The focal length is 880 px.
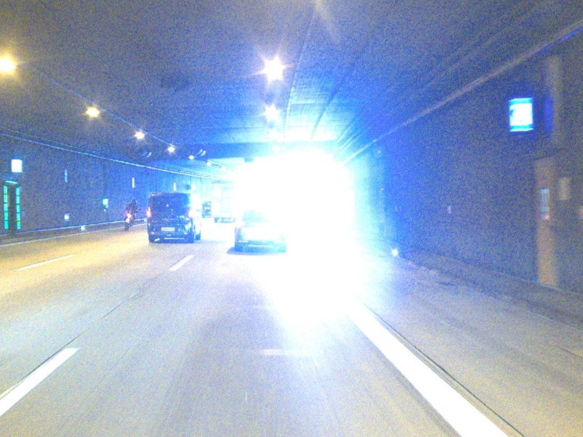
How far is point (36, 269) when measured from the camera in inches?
825

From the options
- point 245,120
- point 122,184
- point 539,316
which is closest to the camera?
point 539,316

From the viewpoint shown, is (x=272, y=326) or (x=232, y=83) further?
(x=232, y=83)

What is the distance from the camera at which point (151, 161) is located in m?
71.9

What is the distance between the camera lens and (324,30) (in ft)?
63.4

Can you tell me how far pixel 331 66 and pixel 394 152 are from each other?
1036 centimetres

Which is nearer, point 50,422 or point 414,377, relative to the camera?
point 50,422

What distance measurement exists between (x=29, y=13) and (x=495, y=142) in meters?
10.1

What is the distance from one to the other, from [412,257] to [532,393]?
1771cm

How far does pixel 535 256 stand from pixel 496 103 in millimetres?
3761

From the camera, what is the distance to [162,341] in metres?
10.0

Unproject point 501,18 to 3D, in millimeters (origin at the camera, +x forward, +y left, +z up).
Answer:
(15922, -3742, 3413)

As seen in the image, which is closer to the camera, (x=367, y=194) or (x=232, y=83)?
(x=232, y=83)

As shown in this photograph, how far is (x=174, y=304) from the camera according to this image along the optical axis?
1391 centimetres

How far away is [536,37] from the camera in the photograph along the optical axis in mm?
16395

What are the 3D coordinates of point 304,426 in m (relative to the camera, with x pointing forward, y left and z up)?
(6.36, -0.09, -1.42)

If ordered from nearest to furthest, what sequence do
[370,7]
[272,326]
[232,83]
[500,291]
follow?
1. [272,326]
2. [500,291]
3. [370,7]
4. [232,83]

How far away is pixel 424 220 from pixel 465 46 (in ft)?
32.9

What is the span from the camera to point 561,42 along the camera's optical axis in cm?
1466

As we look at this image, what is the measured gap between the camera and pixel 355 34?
19.9 metres

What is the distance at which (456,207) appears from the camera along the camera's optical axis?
2340 cm

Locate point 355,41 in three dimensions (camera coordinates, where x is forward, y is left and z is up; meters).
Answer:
(20.69, -1.50, 3.94)

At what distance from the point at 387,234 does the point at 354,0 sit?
2100 cm
